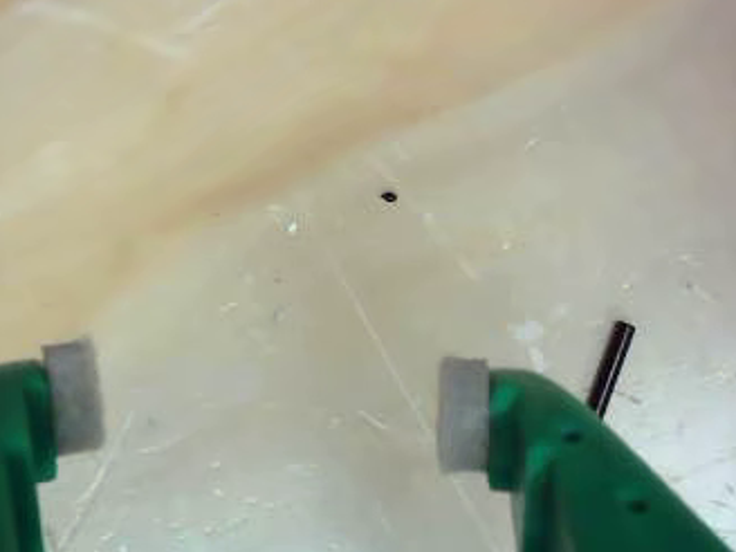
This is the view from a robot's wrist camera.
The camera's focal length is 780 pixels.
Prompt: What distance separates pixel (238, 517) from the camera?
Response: 7 inches.

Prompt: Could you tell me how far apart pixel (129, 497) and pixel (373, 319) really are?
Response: 3 inches.

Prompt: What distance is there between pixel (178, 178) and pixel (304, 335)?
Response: 2 inches.

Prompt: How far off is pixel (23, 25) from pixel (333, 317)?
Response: 4 inches.

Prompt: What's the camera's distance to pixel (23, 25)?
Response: 7 inches.

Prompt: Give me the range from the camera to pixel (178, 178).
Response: 7 inches.

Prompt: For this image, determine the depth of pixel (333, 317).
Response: 7 inches.

